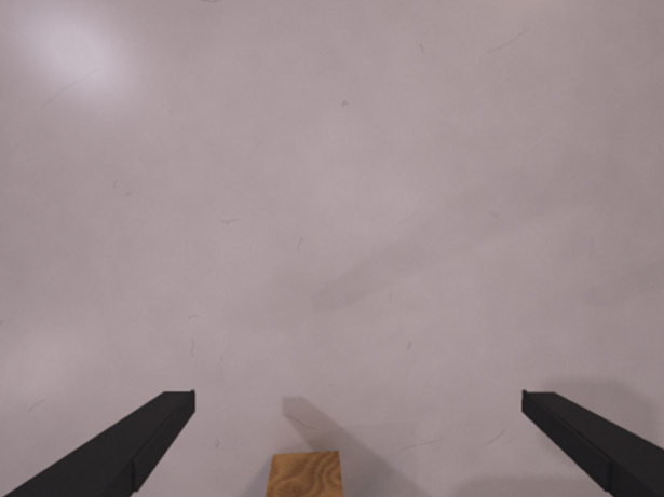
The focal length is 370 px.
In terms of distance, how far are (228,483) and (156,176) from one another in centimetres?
14.5

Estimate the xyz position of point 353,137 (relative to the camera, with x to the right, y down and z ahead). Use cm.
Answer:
(1.0, -5.0, 16.6)

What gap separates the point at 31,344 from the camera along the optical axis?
166mm

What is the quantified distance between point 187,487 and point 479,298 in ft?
0.53

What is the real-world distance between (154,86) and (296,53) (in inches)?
2.49

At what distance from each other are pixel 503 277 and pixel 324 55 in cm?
12.9

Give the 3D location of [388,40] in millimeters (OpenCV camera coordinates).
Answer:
(25, -92, 164)

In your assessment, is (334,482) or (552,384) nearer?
(334,482)

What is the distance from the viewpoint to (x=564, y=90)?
16.9 cm

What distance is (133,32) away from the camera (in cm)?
15.9

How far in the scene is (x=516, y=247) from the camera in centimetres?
17.3

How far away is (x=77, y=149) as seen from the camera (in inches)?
6.35

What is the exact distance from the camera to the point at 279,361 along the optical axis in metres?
0.17

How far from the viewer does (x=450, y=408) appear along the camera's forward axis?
0.578 feet

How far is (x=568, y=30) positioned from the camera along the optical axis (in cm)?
16.7

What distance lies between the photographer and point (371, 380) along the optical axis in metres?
0.17

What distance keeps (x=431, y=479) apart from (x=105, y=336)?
0.17m

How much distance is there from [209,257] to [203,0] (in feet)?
0.36

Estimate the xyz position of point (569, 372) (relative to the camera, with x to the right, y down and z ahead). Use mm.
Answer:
(112, 59, 178)
